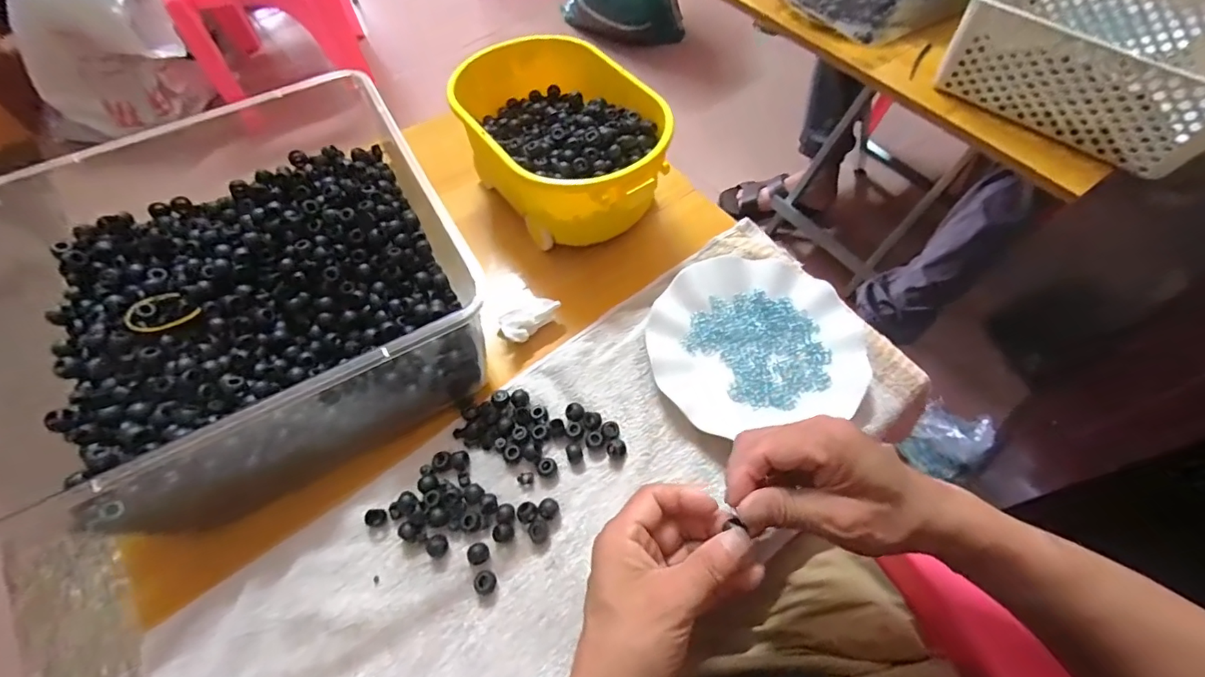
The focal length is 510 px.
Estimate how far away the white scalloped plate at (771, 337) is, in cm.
45.0
